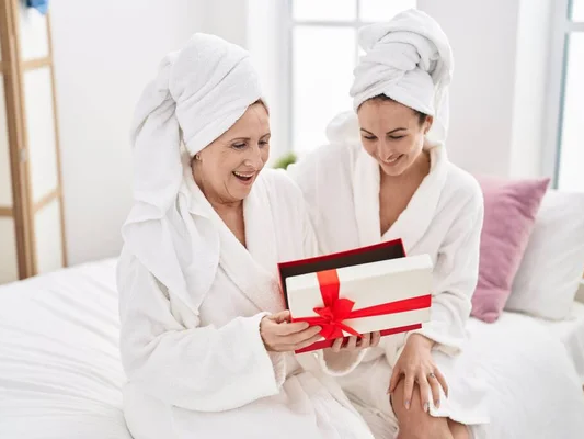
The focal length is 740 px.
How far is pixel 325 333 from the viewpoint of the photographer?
1466mm

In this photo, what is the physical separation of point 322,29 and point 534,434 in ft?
7.43

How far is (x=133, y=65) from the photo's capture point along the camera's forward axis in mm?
3460

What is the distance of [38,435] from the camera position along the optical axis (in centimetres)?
156

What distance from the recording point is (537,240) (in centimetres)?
242

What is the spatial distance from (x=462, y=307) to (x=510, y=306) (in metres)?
0.59

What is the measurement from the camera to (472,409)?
1723 mm

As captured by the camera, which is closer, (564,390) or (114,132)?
(564,390)

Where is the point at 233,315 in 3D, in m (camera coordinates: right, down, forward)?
(-0.13, 0.21, 1.65)

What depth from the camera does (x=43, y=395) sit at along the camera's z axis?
1.75 metres

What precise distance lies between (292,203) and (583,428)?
1009 mm

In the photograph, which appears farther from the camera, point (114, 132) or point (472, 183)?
point (114, 132)

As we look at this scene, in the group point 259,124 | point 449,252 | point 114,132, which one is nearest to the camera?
point 259,124

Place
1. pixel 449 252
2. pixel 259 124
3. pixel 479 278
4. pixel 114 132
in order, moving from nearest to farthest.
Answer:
pixel 259 124 < pixel 449 252 < pixel 479 278 < pixel 114 132

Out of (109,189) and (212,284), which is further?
(109,189)

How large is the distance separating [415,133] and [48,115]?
73.6 inches

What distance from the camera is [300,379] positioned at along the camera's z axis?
67.2 inches

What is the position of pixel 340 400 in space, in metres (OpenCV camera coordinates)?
(0.11, 0.40, 1.66)

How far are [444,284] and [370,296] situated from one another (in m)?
0.51

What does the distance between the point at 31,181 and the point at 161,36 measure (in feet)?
3.51

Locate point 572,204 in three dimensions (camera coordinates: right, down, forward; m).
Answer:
(0.91, -0.05, 2.40)

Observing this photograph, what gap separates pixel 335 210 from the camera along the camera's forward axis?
1943 mm

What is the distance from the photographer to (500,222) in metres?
2.35
